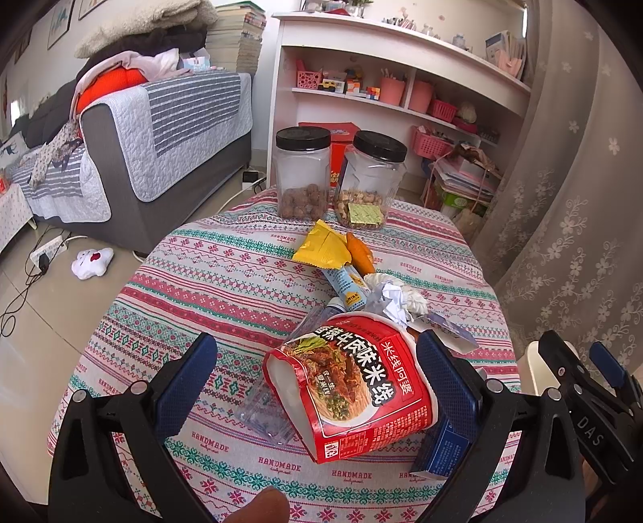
Q: Of the point at column 456, row 334 and the crumpled white paper at column 392, row 296, which has the smaller depth?
A: The crumpled white paper at column 392, row 296
Q: does the red instant-noodle cup at column 354, row 382 sit closer to the lens than the patterned cloth at column 225, row 282 does
A: Yes
Q: Report the depth value at the milk carton at column 346, row 284. Roughly is fine. Don't use digits.
A: Twenty-eight centimetres
Q: Of the sofa at column 161, row 133 and the yellow wrapper at column 322, row 250, which is a longer way from the camera?
A: The sofa
Q: Guess how far the point at column 253, row 436 is from the lens. Roughly is fine. Don't use digits.
A: Twenty centimetres
Q: Estimate the camera's range to the point at column 108, row 236. Roughly is fine. Don't use digits.
A: Sixty-one centimetres
Q: Roughly how much farther back than the point at column 209, row 400 is the point at column 195, row 325? Roughly is fine. Don't use digits.
A: Six centimetres
Q: In terms of distance from the camera, does the point at column 508, row 131 exceed the point at column 345, row 439?
A: Yes
